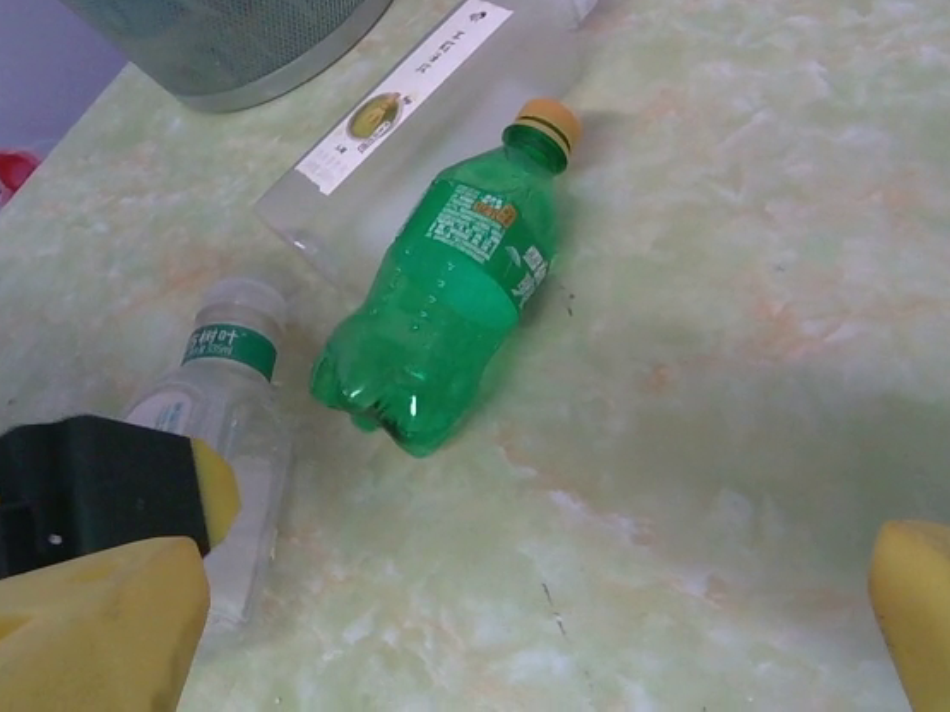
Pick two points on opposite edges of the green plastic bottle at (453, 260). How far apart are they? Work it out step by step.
Physical size ≈ 5.6 cm
Edges: (402, 227), (522, 306)
Apparent size = √((522 − 402)² + (306 − 227)²) = 144 px
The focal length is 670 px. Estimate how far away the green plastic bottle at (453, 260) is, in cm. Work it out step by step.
Distance from the camera = focal length × physical size ÷ apparent size = 670 × 5.6 ÷ 144 = 26.1 cm
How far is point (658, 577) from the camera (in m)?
0.223
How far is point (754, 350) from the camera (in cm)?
25.1
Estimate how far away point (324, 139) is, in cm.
31.4
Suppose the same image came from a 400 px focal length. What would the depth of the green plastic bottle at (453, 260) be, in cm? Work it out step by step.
Distance from the camera = focal length × physical size ÷ apparent size = 400 × 5.6 ÷ 144 = 15.6 cm
